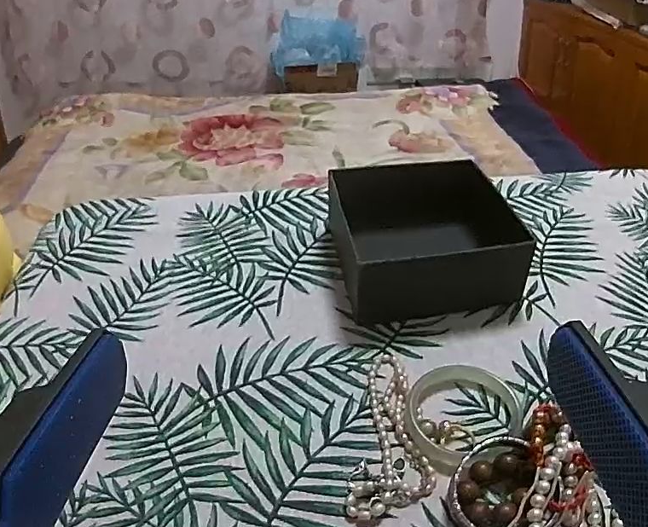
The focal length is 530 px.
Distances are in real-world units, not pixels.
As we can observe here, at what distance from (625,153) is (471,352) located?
1.659m

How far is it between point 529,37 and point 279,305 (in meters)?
2.270

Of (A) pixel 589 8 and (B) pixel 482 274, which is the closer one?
(B) pixel 482 274

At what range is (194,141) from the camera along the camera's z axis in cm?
126.3

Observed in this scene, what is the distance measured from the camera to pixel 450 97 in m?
1.508

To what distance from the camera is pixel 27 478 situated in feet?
0.233

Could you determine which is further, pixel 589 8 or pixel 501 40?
pixel 501 40

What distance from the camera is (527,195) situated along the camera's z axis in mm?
496

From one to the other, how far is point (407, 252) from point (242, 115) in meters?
1.061

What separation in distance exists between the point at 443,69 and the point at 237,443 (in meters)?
2.228

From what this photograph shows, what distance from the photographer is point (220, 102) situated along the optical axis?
1451 mm

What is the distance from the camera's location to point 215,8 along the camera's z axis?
1957 millimetres

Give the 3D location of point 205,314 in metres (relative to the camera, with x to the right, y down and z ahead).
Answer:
(-0.085, 0.038, 0.374)

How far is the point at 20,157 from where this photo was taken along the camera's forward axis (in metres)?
1.136

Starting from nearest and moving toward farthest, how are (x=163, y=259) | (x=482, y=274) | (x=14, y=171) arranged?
(x=482, y=274), (x=163, y=259), (x=14, y=171)

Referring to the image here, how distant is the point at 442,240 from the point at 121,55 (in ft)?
6.644

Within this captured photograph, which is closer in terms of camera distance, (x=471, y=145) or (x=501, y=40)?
(x=471, y=145)

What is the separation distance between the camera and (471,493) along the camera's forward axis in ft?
0.805

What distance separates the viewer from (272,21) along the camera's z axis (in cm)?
203.5

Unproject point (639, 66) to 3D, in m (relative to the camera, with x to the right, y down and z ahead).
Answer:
(1.083, -0.635, 1.459)

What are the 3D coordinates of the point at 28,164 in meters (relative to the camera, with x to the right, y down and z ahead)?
(-0.696, -0.209, 1.076)

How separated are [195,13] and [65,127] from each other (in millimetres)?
989

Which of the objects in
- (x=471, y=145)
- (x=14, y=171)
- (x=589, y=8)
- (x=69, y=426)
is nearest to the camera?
(x=69, y=426)
